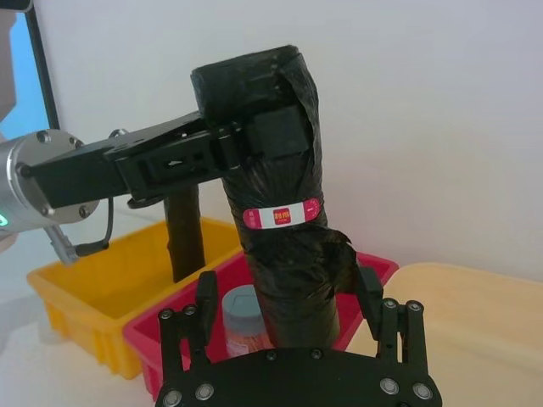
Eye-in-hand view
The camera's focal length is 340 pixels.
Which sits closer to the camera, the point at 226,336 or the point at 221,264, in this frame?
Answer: The point at 226,336 is nearer the lens.
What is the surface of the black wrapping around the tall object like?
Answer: It is glossy and wrinkled, resembling plastic film.
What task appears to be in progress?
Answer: Handling a wrapped item near bins
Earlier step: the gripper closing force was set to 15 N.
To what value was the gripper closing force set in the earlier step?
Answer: 15 N
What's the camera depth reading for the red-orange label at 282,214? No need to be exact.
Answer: 6 in or so.
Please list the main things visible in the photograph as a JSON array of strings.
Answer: ["black robot gripper", "robot arm", "black-wrapped object", "small label", "yellow bin", "pinkish-red bin", "beige bin", "jar with a lid", "wall"]
